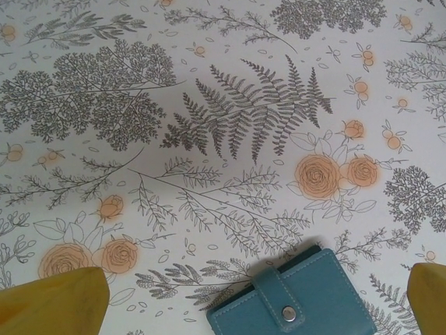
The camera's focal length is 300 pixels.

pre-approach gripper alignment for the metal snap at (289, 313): 24 mm right and 113 mm down.
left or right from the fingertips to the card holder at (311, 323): Right.
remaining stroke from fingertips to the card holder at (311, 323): 77 mm.
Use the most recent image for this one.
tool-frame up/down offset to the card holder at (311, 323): 123 mm down.
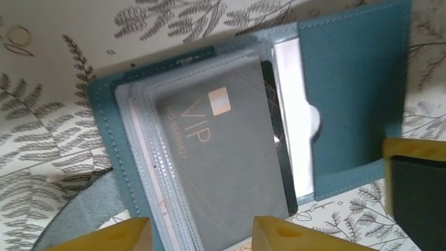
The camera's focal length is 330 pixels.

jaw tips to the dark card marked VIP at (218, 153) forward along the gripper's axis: 59 mm.
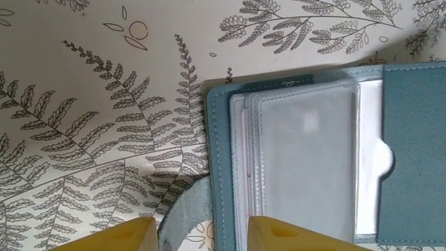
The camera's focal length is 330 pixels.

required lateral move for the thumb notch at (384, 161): Right.
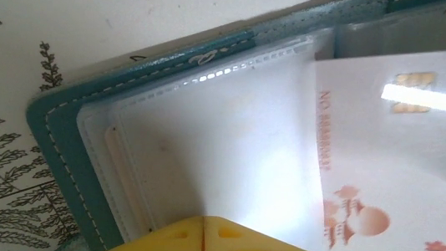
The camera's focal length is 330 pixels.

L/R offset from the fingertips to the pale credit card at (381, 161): 53 mm right.
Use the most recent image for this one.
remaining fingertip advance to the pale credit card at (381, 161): 10 mm.
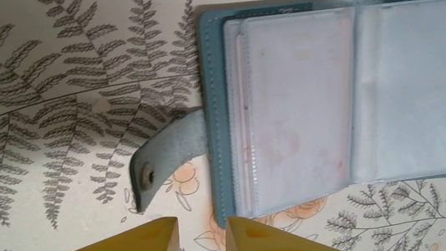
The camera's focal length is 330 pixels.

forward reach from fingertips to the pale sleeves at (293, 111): 68 mm.
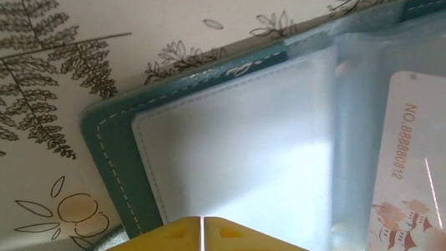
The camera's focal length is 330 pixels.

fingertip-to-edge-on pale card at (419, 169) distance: 69 mm.
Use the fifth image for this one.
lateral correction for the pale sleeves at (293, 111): Right.
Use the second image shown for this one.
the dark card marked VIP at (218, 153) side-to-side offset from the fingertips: 8 mm right.
